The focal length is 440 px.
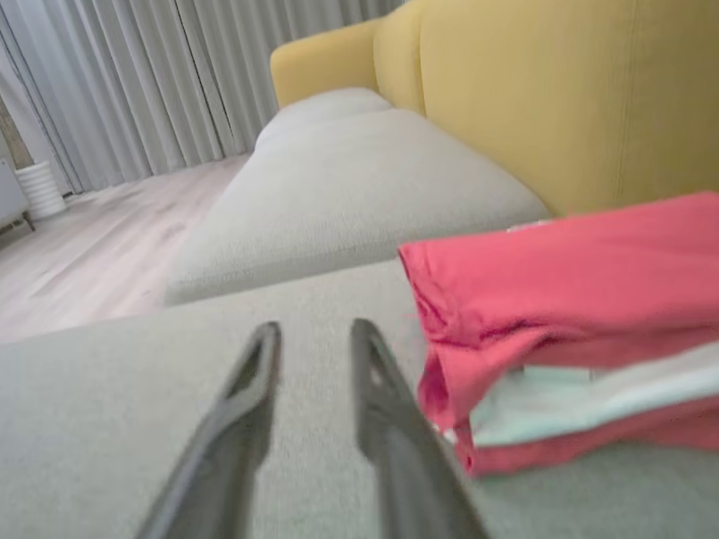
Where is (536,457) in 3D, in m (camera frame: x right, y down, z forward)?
(0.073, 0.078, 0.186)

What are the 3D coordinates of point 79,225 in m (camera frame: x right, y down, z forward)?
(-1.668, -0.271, 2.478)

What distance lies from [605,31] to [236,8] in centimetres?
331.4

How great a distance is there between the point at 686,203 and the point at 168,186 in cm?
316.1

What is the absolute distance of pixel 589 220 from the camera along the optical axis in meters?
0.26

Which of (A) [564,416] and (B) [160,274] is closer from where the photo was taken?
(A) [564,416]

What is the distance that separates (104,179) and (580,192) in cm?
386.7

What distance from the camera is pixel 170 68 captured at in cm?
326.6

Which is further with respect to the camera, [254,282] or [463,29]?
[463,29]

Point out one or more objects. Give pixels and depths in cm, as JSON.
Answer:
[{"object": "yellow backrest", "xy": [631, 59], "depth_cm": 48.0}]

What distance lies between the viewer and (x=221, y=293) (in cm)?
57.4

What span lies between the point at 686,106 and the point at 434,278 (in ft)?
1.37

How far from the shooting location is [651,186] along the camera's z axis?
0.52 m

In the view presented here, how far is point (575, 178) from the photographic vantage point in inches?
23.01

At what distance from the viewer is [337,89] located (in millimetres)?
2619

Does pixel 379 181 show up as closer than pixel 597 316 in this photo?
No

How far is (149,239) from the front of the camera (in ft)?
6.38

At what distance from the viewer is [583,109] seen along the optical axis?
0.55m
